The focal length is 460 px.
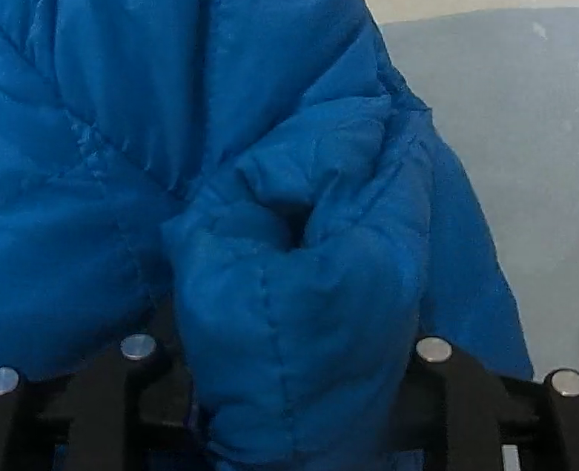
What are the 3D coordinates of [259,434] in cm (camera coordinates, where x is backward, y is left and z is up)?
(-7.8, 0.5, -3.7)

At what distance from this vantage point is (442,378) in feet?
0.27

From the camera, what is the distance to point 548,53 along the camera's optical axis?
32.7 centimetres

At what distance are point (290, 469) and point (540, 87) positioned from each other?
1.094ft

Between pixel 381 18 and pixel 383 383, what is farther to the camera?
pixel 381 18

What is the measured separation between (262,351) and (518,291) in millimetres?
202

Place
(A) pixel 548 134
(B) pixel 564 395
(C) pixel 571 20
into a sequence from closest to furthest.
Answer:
(B) pixel 564 395
(A) pixel 548 134
(C) pixel 571 20

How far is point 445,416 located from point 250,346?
0.04 meters

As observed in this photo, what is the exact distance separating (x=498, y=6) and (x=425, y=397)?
35.9cm

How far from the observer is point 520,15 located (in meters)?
0.33

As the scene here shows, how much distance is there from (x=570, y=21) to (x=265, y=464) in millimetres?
498

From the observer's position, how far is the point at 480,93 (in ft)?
0.88

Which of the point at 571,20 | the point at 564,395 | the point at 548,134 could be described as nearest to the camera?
the point at 564,395

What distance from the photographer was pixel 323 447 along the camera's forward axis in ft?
0.26

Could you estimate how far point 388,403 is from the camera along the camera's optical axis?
0.08 metres

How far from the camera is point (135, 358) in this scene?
0.08 m

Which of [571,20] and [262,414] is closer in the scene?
[262,414]

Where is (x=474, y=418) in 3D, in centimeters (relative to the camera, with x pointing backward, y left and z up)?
(-6.9, -3.1, -3.2)

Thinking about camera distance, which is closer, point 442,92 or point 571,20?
point 442,92

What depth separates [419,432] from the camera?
0.262 ft

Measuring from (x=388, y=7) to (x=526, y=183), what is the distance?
14.5 cm

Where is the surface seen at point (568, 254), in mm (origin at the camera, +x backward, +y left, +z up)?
(-253, -177, -19)

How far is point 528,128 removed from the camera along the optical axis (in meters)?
0.28
